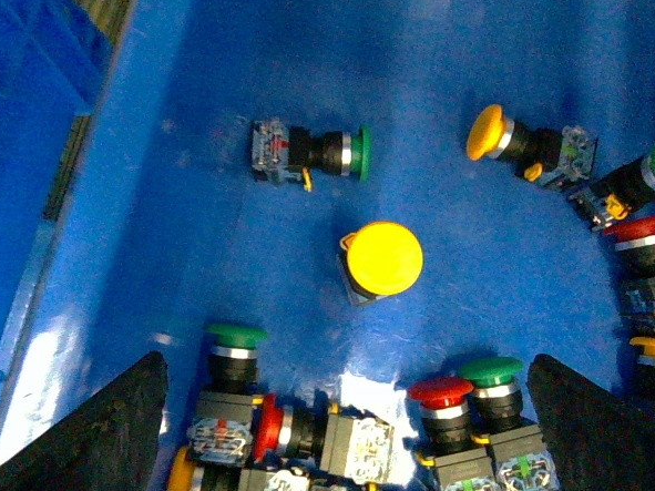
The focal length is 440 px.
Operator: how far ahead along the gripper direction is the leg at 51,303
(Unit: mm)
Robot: Not in frame
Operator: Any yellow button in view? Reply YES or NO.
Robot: YES
